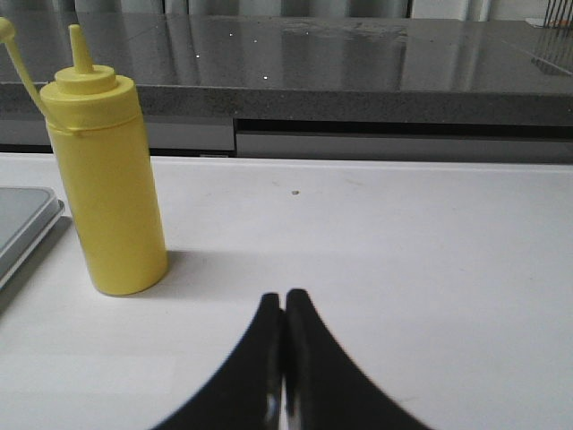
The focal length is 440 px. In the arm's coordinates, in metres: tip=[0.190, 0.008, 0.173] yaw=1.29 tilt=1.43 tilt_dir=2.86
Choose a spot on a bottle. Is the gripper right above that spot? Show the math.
Bottle: pixel (90, 107)
Spot straight below the gripper: below the image
Error right in the image ≈ -0.124 m
Error up in the image ≈ 0.184 m
Image right, in the arm's axes = (cos(yaw), sin(yaw)) = (cos(1.29), sin(1.29)) = (0.277, 0.961)
Image up, in the arm's axes = (-sin(yaw), cos(yaw)) = (-0.961, 0.277)
Move = error right · image right + error up · image up = -0.124 · (0.277, 0.961) + 0.184 · (-0.961, 0.277) = (-0.211, -0.068) m
Goal = tip + move = (0.190, 0.008) + (-0.211, -0.068) = (-0.021, -0.060) m
Distance to move = √((-0.211)² + (-0.068)²) = 0.222 m
Lined up (within 0.02 m)? 0.222 ≥ 0.02, so no
